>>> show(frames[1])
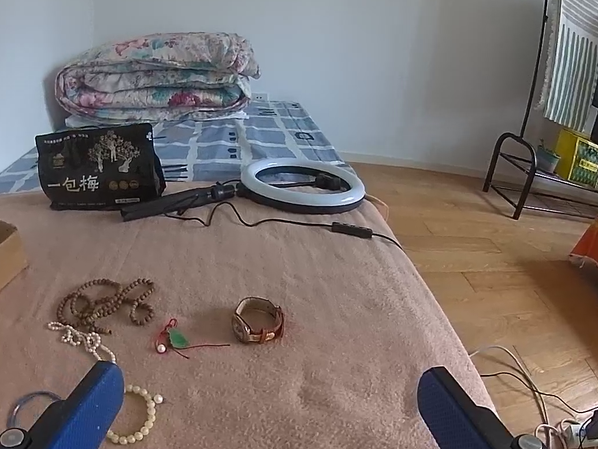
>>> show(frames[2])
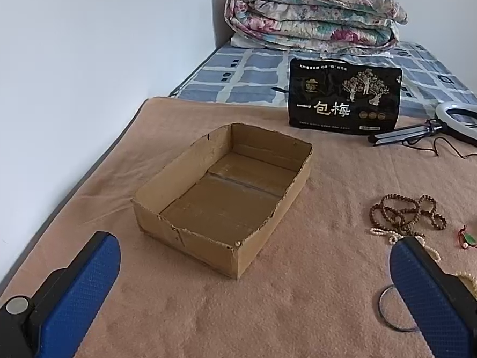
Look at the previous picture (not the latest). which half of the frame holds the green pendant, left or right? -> Left.
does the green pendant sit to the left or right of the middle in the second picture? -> Right.
